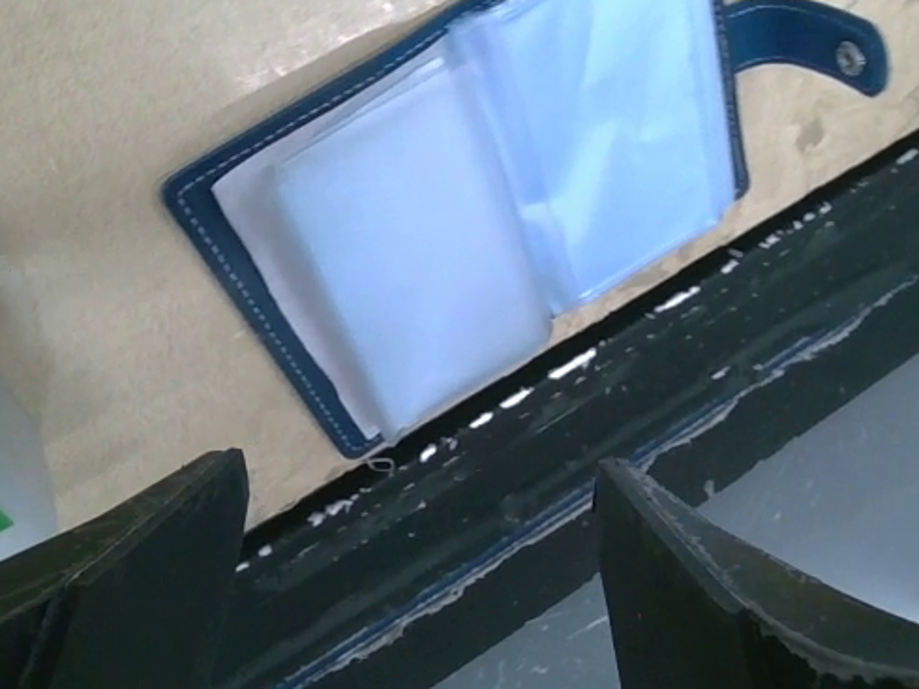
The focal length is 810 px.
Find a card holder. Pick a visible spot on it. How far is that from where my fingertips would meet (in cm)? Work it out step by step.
Where the fingertips would meet: at (417, 472), depth: about 14.8 cm
Card holder: at (496, 171), depth: about 20.9 cm
Forward = object depth - fingertip depth = 20.9 - 14.8 = 6.1 cm
Right of the fingertips: about 1.7 cm
Down from the fingertips: about -6.8 cm
Straight-line distance = sqrt(forward^2 + right^2 + down^2) = sqrt(6.1^2 + 1.7^2 + (-6.8)^2) = 9.3 cm
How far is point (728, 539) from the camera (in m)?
0.104
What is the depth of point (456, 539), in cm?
28.6
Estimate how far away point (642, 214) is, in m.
0.241
